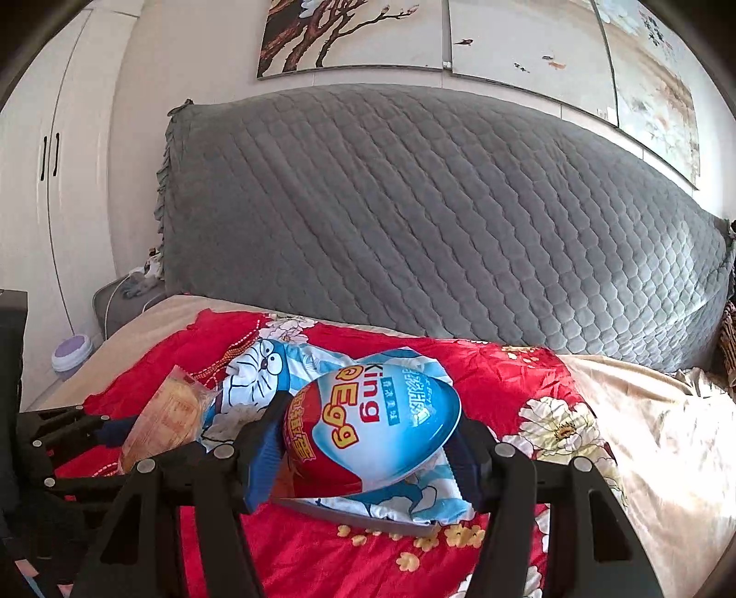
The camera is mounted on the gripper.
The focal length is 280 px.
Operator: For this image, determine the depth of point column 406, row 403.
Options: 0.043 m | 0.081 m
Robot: 0.081 m
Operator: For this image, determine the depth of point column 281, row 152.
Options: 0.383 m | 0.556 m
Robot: 0.556 m
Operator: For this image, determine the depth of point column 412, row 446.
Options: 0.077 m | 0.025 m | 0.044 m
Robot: 0.077 m
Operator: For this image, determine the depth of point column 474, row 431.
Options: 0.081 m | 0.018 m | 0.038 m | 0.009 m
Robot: 0.081 m
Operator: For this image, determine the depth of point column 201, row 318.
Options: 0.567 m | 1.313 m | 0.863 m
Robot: 0.567 m
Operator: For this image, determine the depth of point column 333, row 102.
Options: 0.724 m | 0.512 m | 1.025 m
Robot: 0.512 m
